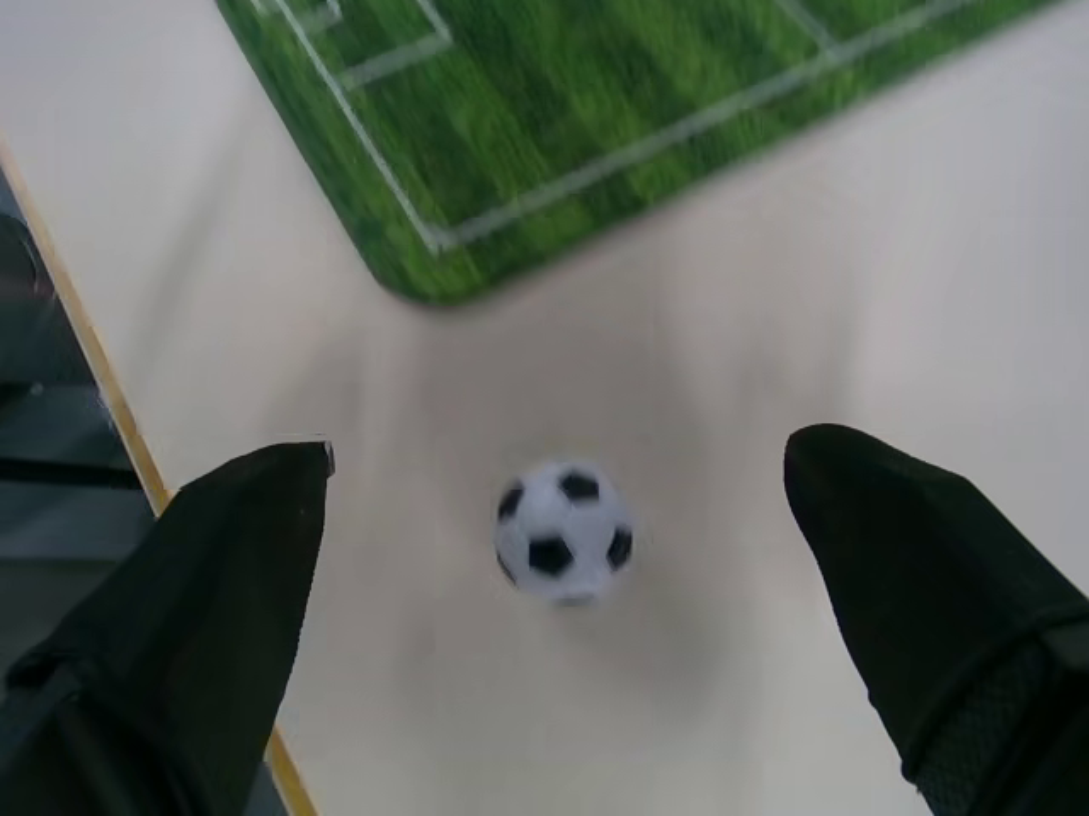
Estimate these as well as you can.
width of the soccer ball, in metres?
0.023
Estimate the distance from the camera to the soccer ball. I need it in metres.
0.108
